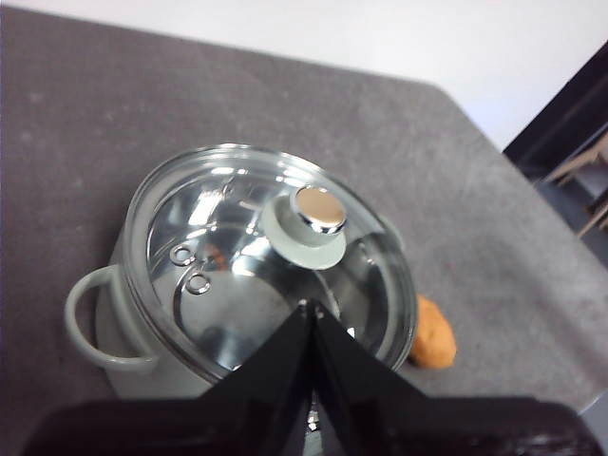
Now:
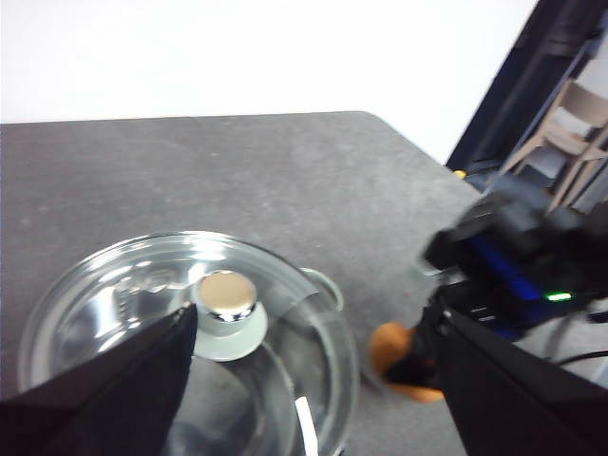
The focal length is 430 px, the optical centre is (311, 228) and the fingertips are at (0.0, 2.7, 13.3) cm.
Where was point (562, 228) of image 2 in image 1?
out of view
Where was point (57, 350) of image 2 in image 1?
[153, 225]
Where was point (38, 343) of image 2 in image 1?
[139, 213]
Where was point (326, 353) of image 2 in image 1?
[385, 291]
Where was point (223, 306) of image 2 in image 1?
[316, 217]
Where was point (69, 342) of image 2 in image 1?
[163, 222]
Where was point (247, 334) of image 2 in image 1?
[327, 251]
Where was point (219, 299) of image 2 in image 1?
[313, 210]
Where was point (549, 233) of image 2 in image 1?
out of view
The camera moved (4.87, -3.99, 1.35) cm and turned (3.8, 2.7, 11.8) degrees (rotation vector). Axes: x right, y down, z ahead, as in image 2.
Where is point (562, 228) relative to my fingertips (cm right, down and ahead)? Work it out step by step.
In image 1: out of view, so can't triangulate
Estimated depth ≈ 30.8 cm
Right of the camera = (x - centre x) * depth / focal length = (562 - 311) * 30.8 / 430 = 18.0 cm
Down from the camera = (y - centre y) * depth / focal length = (228 - 228) * 30.8 / 430 = 0.0 cm
From the fingertips = (right, down, depth) - fingertips = (18.0, 0.0, 30.8) - (0.0, 2.7, 13.3) = (18.0, -2.7, 17.5) cm
Between the fingers? no
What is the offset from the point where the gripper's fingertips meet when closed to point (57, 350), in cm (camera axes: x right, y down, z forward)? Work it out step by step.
In image 1: (153, 225)
Lens distortion: small
Corrected for the turn = (153, 225) rotated by (-3.8, -2.7, -11.8) degrees = (135, 289)
Shift in x = 135 - 57 = 78 px
Pixels from centre = 135 - 311 = -176 px
Depth = (focal length * move right - pixels from centre * move ahead) / shift = (430 * 4.87 - (-176) * 1.35) / 78 = (2094.1 - (-237.6)) / 78 = 2331.7 / 78 = 29.9 cm
Right of the camera ≈ -17.5 cm
Down from the camera ≈ 8.4 cm
From the fingertips = (right, down, depth) - fingertips = (-17.5, 8.4, 29.9) - (0.0, 2.7, 13.3) = (-17.5, 5.7, 16.6) cm
Between the fingers? no
